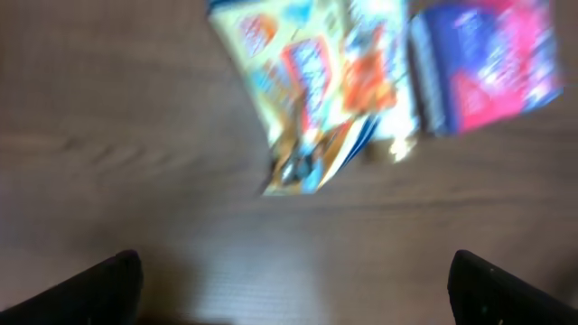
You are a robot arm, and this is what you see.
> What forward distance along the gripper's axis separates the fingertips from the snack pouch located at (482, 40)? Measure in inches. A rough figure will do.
9
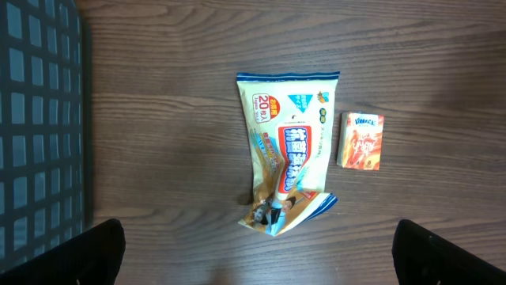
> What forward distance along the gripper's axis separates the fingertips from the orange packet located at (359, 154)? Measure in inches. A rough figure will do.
9
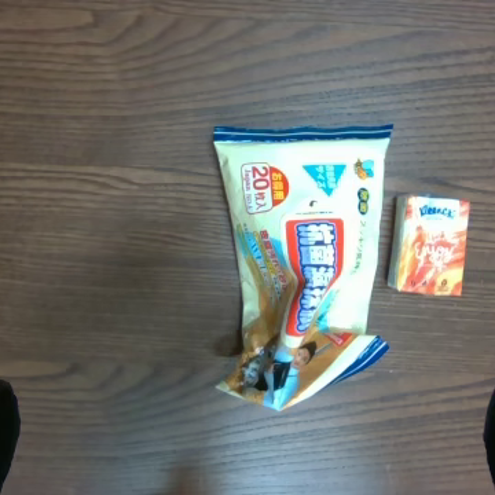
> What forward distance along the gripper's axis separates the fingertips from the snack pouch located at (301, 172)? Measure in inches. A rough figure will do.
10
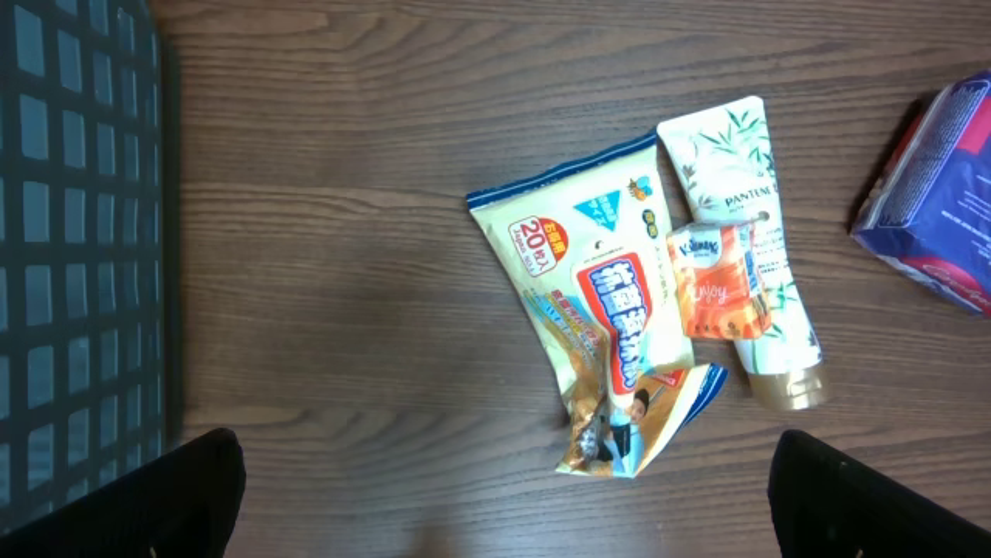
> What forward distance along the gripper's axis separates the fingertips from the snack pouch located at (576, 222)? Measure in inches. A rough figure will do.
9
